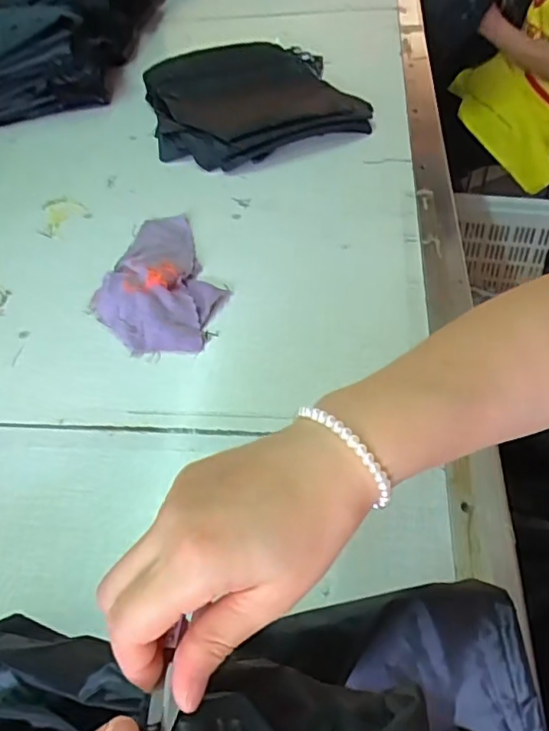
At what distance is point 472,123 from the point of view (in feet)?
4.77

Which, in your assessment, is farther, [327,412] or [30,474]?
[30,474]

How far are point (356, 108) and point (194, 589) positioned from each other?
879 millimetres

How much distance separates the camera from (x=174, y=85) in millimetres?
1000

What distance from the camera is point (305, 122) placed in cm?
88.9

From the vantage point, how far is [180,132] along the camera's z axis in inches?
35.42

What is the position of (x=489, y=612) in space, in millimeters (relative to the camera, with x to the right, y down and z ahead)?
(133, 153, 354)

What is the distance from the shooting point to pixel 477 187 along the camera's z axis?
6.821 feet

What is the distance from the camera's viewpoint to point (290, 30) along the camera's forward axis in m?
1.48

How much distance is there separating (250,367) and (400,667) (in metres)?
0.33

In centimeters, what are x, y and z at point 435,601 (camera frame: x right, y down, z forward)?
(10.1, 14.7, 35.7)

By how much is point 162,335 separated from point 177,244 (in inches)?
6.79

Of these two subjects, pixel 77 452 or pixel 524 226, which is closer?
pixel 77 452

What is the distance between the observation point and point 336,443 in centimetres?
23.6

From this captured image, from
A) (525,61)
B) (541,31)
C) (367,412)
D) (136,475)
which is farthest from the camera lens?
(541,31)

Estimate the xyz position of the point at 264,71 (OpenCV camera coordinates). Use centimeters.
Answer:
(-1.9, -55.3, 107.4)

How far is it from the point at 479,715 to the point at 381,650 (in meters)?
0.07

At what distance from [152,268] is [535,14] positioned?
136.6 centimetres

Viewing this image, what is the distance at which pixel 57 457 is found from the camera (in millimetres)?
554

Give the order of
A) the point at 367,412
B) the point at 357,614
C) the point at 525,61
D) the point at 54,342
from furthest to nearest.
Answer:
the point at 525,61 > the point at 54,342 > the point at 357,614 > the point at 367,412

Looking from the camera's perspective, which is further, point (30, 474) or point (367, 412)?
point (30, 474)

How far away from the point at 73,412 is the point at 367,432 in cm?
43.0

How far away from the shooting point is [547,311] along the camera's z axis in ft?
0.98
